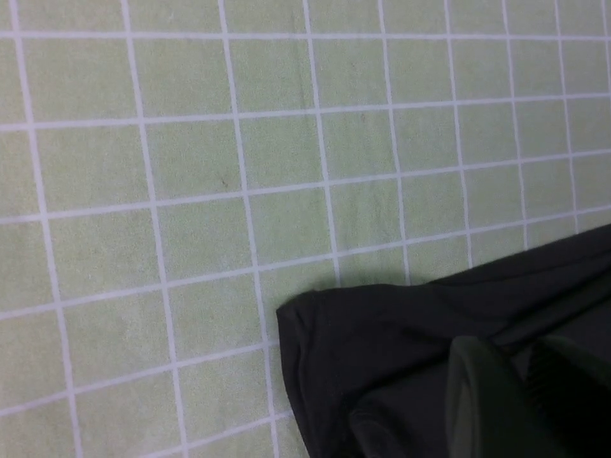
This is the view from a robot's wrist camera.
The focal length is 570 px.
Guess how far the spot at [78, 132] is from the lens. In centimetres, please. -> ~26.1 cm
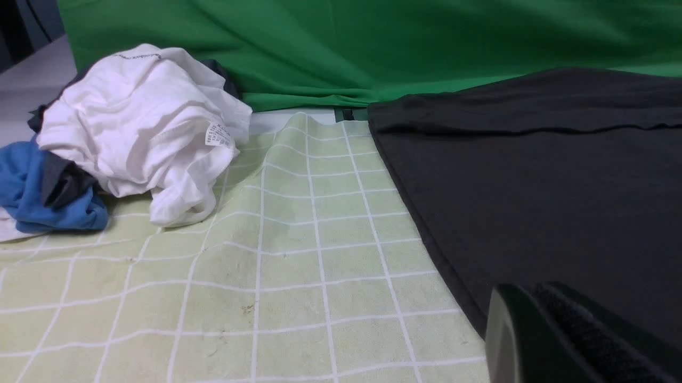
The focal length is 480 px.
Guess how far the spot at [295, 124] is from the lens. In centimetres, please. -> ~55.7 cm
